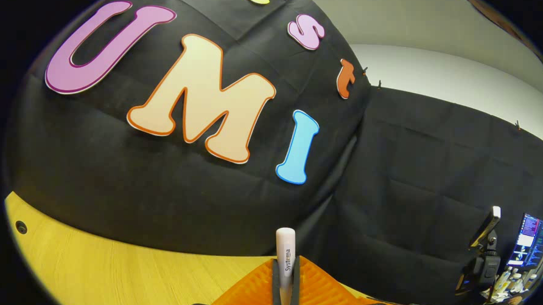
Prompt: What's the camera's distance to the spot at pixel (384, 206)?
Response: Approximately 30 inches.

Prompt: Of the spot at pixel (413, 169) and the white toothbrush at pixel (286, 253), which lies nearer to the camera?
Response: The white toothbrush at pixel (286, 253).

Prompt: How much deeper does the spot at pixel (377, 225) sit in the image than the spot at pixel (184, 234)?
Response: Approximately 12 inches.

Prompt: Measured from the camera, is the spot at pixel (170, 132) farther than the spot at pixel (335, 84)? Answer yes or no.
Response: No.

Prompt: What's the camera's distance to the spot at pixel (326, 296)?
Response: Approximately 3 inches.

